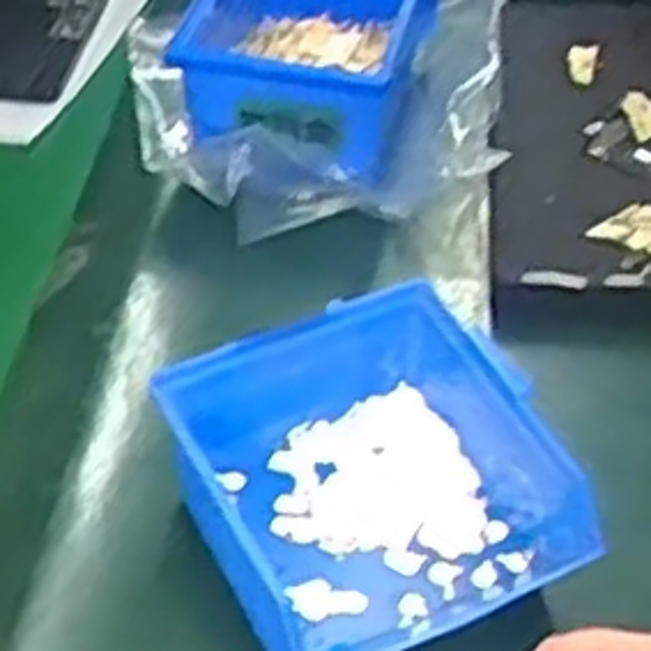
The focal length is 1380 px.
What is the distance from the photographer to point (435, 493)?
54.5cm

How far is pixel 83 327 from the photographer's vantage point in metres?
0.622

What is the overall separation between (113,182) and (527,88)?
208mm

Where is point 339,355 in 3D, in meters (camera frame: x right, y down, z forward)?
(0.005, 0.012, 0.547)

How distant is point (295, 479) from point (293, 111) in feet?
0.600

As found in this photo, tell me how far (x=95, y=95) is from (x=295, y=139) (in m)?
0.142

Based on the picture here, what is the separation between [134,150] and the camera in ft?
2.306

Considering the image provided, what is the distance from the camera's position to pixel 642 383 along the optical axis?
56.7cm

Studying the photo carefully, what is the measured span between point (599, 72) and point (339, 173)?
15.8 cm

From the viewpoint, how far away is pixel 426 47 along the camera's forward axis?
2.410 ft

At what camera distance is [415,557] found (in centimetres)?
52.3

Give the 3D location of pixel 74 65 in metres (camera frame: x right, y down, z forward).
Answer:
(-0.137, -0.141, 0.771)

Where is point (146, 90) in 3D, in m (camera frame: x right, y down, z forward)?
(-0.093, -0.120, 0.727)

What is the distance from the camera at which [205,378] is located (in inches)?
21.03

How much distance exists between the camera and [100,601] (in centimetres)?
52.3

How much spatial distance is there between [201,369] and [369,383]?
0.075 meters

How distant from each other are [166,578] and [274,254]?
18.7 centimetres

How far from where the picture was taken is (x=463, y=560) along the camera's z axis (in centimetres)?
52.3
